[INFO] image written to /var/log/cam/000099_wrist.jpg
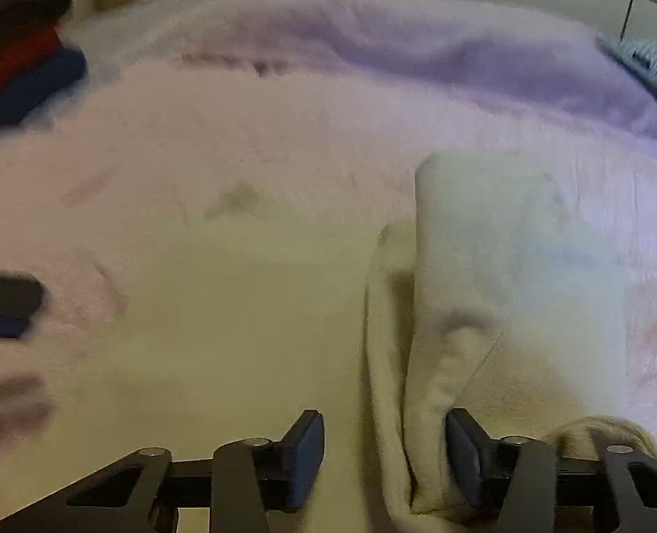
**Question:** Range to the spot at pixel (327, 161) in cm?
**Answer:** ~44.4 centimetres.

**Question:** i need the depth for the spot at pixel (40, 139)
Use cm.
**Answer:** ~48.6 centimetres.

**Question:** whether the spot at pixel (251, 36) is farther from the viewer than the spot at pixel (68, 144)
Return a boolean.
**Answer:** True

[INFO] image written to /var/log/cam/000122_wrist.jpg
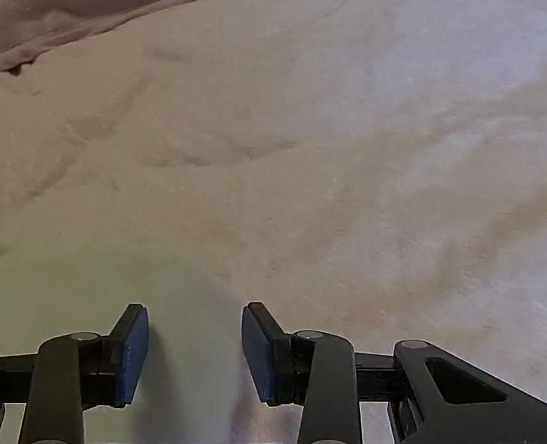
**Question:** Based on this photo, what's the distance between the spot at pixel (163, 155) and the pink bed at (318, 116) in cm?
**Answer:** ~10.8 centimetres.

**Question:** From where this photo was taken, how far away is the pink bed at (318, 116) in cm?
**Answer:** ~30.3 centimetres.

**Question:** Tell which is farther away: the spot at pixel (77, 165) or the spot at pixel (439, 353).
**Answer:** The spot at pixel (77, 165).

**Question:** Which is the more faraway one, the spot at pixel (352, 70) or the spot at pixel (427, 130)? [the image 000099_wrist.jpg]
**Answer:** The spot at pixel (352, 70).

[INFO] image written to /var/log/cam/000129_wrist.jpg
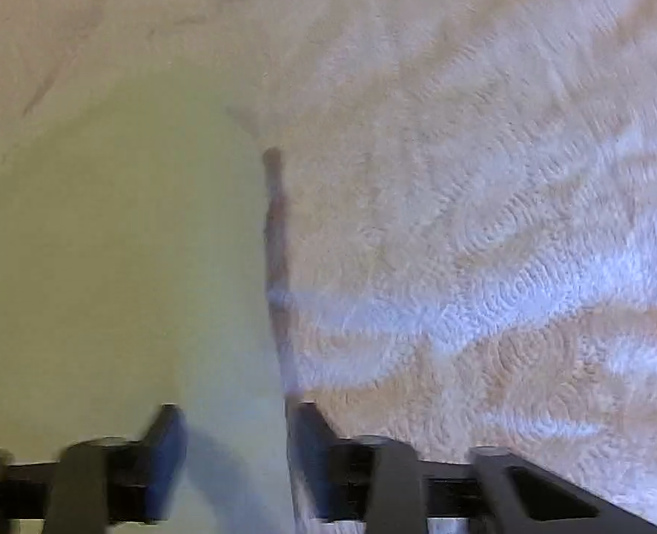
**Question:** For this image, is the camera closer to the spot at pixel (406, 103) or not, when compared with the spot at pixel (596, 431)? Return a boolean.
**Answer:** False

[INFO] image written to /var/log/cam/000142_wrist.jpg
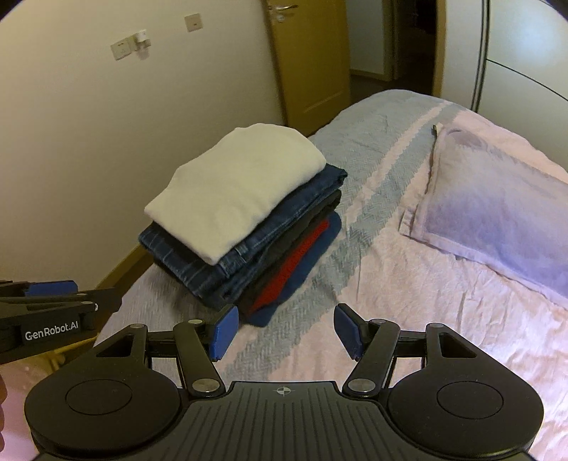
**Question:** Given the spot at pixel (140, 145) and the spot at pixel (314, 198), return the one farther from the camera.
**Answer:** The spot at pixel (140, 145).

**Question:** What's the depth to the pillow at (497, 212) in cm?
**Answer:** ~42.1 centimetres.

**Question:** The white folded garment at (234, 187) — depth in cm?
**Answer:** ~33.4 centimetres.

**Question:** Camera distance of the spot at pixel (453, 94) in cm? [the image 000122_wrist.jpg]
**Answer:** ~28.3 centimetres.

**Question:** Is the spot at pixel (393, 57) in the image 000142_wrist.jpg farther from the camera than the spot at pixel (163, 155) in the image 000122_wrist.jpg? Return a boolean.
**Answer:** True

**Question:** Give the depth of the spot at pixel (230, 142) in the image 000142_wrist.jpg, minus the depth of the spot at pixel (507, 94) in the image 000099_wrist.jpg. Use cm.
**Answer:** -16.7 centimetres.

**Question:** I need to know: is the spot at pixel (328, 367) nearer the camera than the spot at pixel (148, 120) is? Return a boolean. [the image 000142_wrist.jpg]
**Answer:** True

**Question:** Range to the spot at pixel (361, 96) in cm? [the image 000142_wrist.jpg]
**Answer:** ~231.4 centimetres.

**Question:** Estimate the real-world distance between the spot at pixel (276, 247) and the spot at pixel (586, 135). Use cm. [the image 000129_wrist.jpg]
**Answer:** ~13.6 centimetres.

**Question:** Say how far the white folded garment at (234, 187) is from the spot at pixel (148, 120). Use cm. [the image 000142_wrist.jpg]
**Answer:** ~107.5 centimetres.

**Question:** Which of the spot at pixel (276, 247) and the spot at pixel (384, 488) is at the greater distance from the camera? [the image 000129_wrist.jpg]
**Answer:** The spot at pixel (276, 247).

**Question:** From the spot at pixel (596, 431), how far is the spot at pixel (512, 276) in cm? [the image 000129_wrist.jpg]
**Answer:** ~6.2 centimetres.

